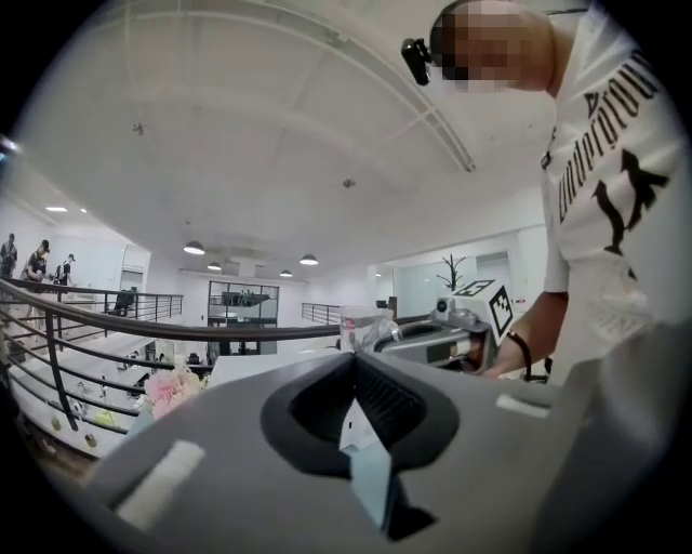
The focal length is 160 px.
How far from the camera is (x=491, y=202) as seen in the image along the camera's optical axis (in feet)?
6.947

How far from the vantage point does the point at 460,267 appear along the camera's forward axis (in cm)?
399.1

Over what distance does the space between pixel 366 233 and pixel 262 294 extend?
188.99 inches

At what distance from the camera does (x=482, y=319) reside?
0.176 meters

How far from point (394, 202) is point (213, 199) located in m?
4.477

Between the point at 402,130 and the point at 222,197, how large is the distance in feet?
13.398

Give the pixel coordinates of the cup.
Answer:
(367,324)

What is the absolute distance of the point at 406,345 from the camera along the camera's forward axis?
0.178m

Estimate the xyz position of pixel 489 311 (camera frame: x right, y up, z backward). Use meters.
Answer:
(0.181, -0.048, -0.170)

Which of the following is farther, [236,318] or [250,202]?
[236,318]

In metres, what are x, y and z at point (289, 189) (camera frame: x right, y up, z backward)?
(-1.354, 1.893, -3.271)

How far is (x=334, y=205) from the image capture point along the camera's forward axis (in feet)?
12.770

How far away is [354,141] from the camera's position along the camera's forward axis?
2.173 m

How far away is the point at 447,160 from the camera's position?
7.659ft

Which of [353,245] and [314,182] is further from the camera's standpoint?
[353,245]

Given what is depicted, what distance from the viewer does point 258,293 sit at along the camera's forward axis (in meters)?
6.068

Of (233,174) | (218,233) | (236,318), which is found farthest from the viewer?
(236,318)

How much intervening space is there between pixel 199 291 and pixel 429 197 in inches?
327.05
